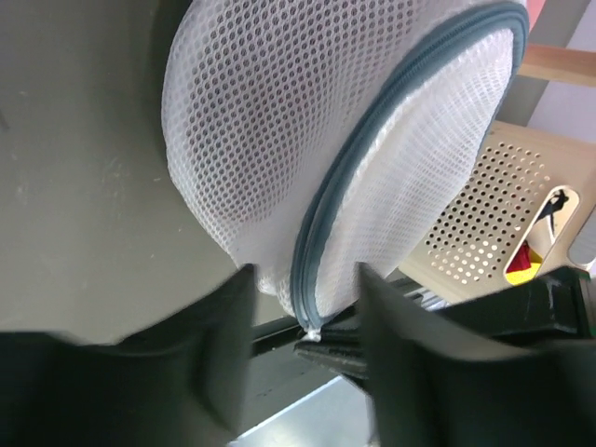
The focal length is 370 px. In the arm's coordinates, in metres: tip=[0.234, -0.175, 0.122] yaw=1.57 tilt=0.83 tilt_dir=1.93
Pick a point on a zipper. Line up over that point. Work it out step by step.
Zipper: at (456, 34)
Where the gripper would land: (302, 269)
Error right in the picture ≈ 0.064 m
Error up in the picture ≈ 0.081 m
Picture right, in the arm's axes = (cos(yaw), sin(yaw)) = (cos(1.57), sin(1.57)) = (0.001, 1.000)
Picture up, in the arm's axes = (-sin(yaw), cos(yaw)) = (-1.000, 0.001)
Move = error right × picture right + error up × picture up = 0.064 × (0.001, 1.000) + 0.081 × (-1.000, 0.001) = (-0.081, 0.064) m
New position = tip + move = (0.234, -0.175) + (-0.081, 0.064) = (0.153, -0.111) m
Length of the move = √((-0.081)² + 0.064²) = 0.103 m
Lined up before the move (within 0.02 m)? 0.103 ≥ 0.02, so no
